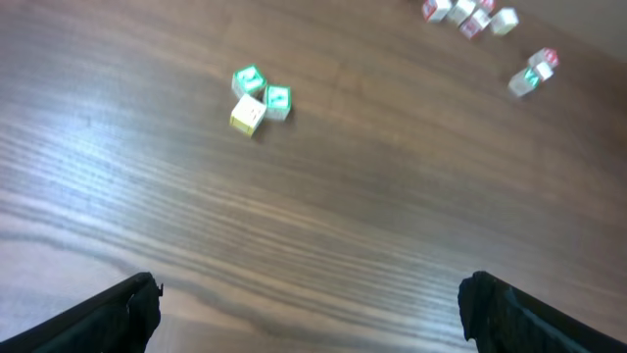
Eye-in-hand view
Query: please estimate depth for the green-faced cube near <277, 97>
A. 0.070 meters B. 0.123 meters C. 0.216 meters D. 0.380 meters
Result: D
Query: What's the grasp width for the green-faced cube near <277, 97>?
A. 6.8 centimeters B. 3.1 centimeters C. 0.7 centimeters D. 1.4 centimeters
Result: B
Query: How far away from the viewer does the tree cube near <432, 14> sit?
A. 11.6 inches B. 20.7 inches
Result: B
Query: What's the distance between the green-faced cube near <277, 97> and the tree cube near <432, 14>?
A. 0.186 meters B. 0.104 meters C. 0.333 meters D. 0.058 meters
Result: C
